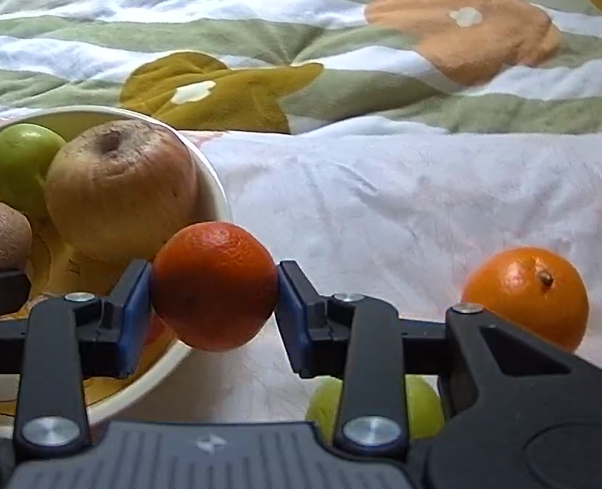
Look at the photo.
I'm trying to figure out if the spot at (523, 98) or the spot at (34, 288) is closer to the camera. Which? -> The nearer one is the spot at (34, 288).
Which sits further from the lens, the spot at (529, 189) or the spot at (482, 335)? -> The spot at (529, 189) is deeper.
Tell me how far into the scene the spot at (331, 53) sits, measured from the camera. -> 67.0 cm or so.
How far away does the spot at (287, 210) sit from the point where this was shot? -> 29.3 cm, roughly.
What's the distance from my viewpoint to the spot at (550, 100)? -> 62.9 cm.
